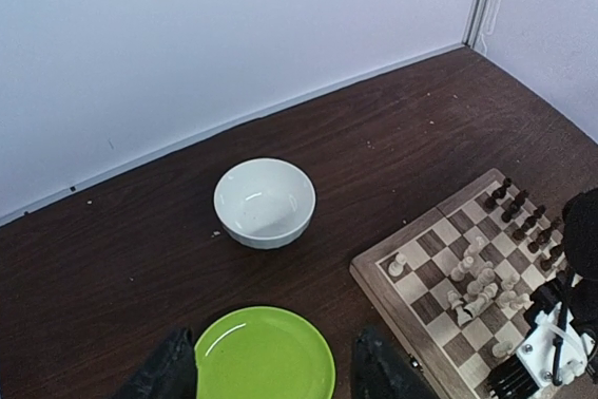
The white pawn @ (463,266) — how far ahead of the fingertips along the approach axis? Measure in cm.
22.3 cm or so.

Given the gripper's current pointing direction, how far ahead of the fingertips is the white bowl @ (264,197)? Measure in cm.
Around 33.6 cm to go.

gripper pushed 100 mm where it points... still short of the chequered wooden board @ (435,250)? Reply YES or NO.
YES

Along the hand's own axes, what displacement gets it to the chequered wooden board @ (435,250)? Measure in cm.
The gripper should go 19.7 cm right, 17.6 cm down and 25.2 cm forward.

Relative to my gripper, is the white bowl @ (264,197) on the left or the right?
Hmm, left.

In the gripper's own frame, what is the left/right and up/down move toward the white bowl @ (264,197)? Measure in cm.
In gripper coordinates, pointing the fingers straight at the white bowl @ (264,197) calls for a shift of 1.3 cm left and 14.7 cm down.

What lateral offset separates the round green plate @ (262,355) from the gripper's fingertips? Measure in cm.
1.2 cm left or so.

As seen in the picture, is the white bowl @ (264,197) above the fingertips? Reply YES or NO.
YES.

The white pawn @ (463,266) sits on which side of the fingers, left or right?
Looks like right.

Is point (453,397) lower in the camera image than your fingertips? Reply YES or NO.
YES.

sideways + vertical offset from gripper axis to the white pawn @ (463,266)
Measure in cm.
The sideways and vertical offset from the gripper's axis to the white pawn @ (463,266) is 22.7 cm right and 18.0 cm down.

